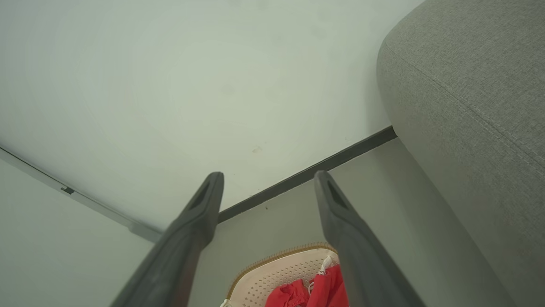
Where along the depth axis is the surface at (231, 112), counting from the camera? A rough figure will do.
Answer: That's 62 centimeters.
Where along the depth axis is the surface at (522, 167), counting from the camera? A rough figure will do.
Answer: That's 18 centimeters.
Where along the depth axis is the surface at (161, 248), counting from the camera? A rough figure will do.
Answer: That's 7 centimeters.
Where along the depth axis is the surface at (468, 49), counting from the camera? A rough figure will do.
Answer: That's 26 centimeters.
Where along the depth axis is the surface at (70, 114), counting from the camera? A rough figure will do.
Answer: That's 63 centimeters.
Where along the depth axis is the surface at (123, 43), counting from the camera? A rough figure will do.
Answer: That's 52 centimeters.
